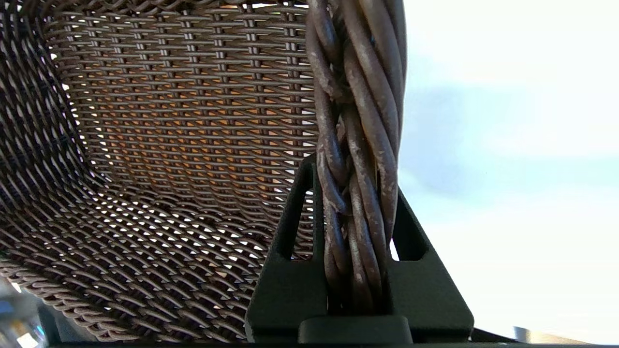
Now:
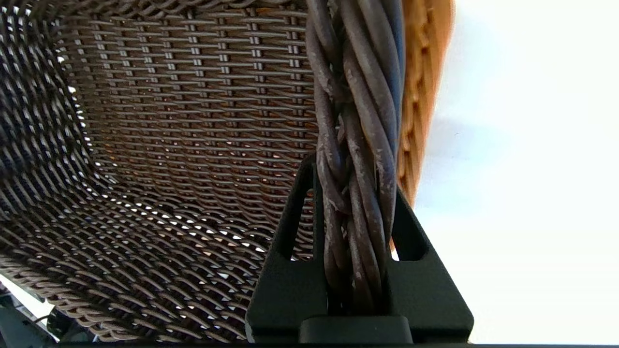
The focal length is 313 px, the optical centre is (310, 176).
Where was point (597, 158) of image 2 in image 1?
[444, 113]
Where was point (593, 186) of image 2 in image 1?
[451, 135]
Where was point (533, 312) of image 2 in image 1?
[457, 259]
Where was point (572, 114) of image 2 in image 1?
[416, 86]
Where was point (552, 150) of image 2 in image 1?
[415, 115]
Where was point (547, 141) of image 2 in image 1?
[410, 109]
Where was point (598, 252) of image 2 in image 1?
[477, 189]
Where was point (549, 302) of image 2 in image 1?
[465, 246]
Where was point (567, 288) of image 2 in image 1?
[471, 228]
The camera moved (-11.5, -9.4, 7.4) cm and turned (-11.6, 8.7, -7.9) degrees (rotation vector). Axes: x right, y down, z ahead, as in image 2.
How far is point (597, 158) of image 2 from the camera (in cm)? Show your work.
Match in image 1: (444, 113)
Lens distortion: small
Without the rotation = (444, 113) rotated by (11.6, -8.7, 7.9) degrees = (408, 65)
Shift in x = 408 - 597 = -189 px
Pixels from centre = 408 - 310 = 98 px
Depth = (focal length * move right - pixels from centre * move ahead) / shift = (313 * (-11.5) - 98 * 7.4) / (-189) = (-3599.5 - 725.2) / (-189) = -4324.7 / (-189) = 22.9 cm
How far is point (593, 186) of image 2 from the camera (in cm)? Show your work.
Match in image 1: (451, 135)
Lens distortion: small
Without the rotation = (451, 135) rotated by (11.6, -8.7, 7.9) degrees = (410, 89)
Shift in x = 410 - 593 = -183 px
Pixels from centre = 410 - 310 = 100 px
Depth = (focal length * move right - pixels from centre * move ahead) / shift = (313 * (-11.5) - 100 * 7.4) / (-183) = (-3599.5 - 740) / (-183) = -4339.5 / (-183) = 23.7 cm
